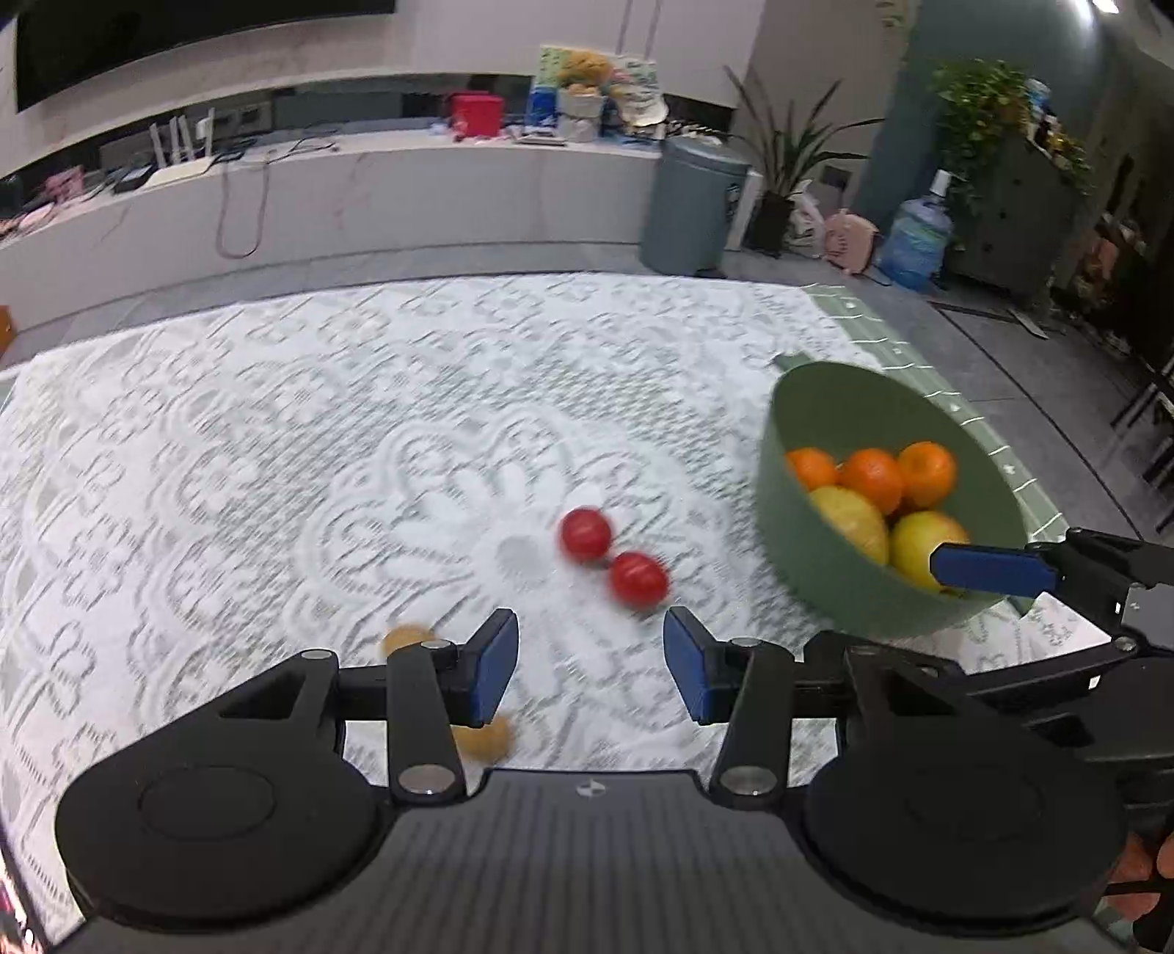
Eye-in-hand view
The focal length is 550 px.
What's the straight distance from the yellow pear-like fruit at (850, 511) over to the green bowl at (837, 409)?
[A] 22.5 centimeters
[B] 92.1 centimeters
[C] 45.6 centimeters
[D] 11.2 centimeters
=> D
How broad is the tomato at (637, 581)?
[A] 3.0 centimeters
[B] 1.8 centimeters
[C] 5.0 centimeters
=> A
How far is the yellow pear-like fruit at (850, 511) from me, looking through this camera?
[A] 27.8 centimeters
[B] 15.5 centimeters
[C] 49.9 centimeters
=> A
